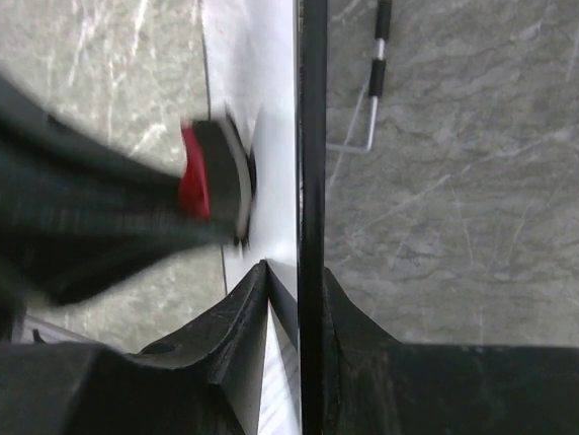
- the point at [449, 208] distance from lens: 285 millimeters.
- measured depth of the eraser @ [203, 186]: 145 millimeters.
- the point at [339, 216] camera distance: 336 millimeters.
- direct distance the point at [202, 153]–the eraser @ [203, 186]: 12 millimeters.
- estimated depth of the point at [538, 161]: 249 millimeters.
